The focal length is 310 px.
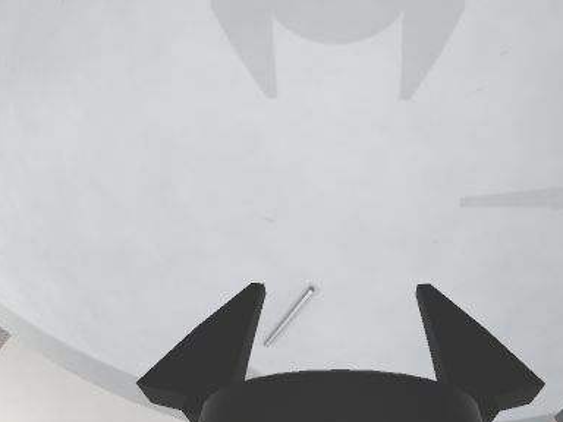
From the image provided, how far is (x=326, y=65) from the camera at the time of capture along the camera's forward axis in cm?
16.0

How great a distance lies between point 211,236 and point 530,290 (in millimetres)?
261

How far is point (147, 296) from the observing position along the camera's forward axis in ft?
0.882

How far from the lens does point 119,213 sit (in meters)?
0.232

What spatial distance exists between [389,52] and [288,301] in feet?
0.618

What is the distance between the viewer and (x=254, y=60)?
166 millimetres

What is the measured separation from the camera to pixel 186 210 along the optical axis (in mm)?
218

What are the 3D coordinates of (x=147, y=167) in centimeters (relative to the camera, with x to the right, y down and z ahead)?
(-9.6, -3.0, 21.0)

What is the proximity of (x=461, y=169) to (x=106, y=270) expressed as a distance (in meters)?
0.305

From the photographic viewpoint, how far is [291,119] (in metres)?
0.177

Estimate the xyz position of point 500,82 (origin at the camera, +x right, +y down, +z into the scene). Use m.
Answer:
(0.125, -0.077, 0.141)

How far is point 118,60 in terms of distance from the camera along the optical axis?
0.180m

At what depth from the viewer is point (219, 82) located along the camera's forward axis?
0.175 m

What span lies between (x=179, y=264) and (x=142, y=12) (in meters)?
0.184

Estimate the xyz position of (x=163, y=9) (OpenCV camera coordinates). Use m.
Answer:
(-0.080, -0.122, 0.160)

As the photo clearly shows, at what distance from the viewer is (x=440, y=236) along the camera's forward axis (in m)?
0.192
